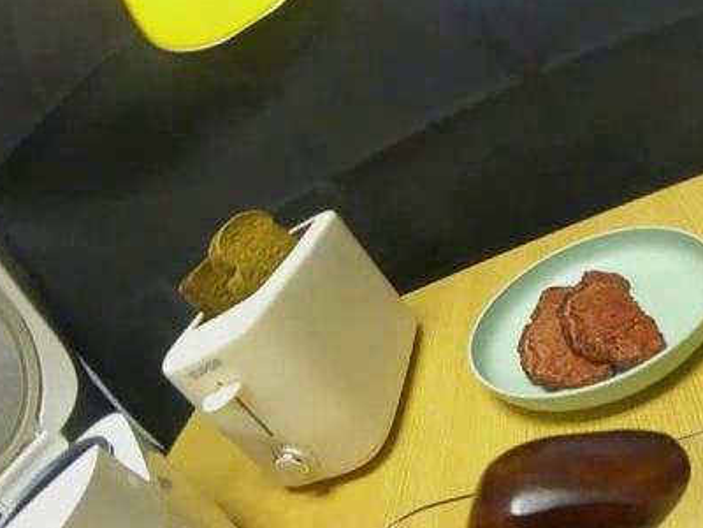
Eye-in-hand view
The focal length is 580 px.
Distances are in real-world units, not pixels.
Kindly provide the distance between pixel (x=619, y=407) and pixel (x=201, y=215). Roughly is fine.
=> 67 cm.
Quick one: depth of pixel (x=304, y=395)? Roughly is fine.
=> 40 cm.
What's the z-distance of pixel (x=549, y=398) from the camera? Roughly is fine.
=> 33 cm.
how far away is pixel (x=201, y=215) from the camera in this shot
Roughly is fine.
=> 82 cm.
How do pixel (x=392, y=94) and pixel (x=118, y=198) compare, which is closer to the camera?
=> Pixel (x=392, y=94).
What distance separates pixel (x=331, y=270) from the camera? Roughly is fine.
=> 47 cm.
